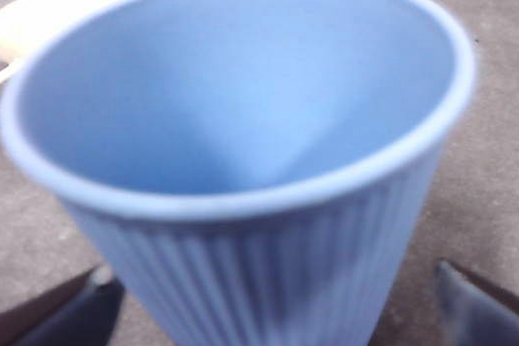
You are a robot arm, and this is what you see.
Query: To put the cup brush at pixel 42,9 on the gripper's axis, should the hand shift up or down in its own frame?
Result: up
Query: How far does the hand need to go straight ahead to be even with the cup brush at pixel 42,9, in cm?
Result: about 16.6 cm
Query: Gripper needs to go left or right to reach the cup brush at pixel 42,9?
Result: left
